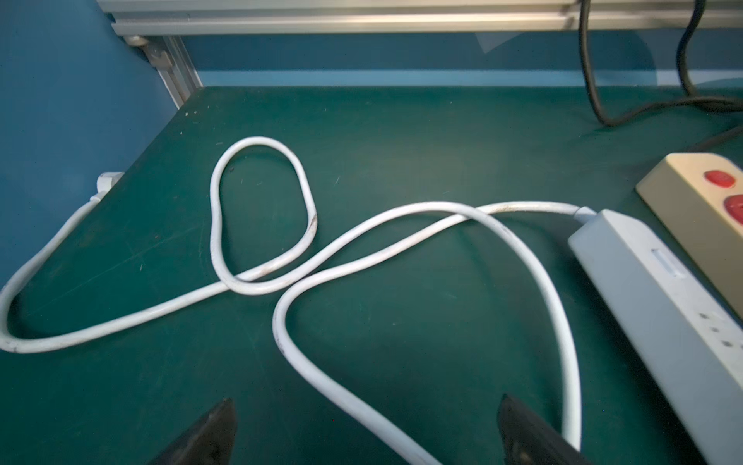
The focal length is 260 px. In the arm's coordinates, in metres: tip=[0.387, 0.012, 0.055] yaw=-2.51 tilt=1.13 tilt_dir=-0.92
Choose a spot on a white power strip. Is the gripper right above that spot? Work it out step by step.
White power strip: at (663, 305)
Spot straight below the gripper: (368, 417)
Error right in the image ≈ 0.137 m
Error up in the image ≈ 0.037 m
Image right, in the arm's axes = (cos(yaw), sin(yaw)) = (cos(-2.51), sin(-2.51)) = (-0.807, -0.590)
Image up, in the arm's axes = (-sin(yaw), cos(yaw)) = (0.590, -0.807)
Move = error right × image right + error up × image up = 0.137 × (-0.807, -0.590) + 0.037 × (0.590, -0.807) = (-0.089, -0.111) m
New position = tip + move = (0.387, 0.012) + (-0.089, -0.111) = (0.298, -0.099) m
Length of the move = √((-0.089)² + (-0.111)²) = 0.142 m
Lined up (within 0.02 m)? 0.142 ≥ 0.02, so no
